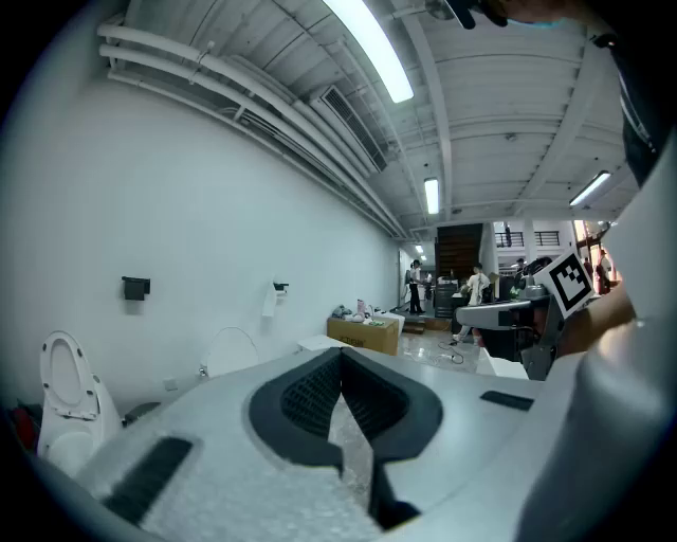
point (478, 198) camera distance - 2.49 meters
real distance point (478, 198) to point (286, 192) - 3.63 meters
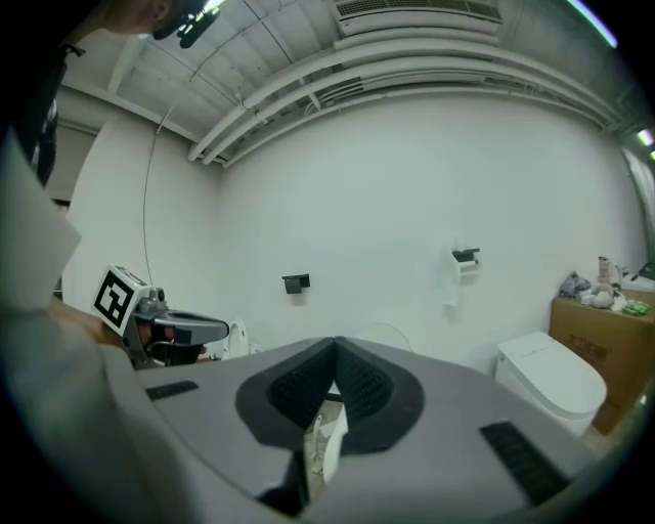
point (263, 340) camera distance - 1.33 meters
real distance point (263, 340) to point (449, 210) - 1.87 meters
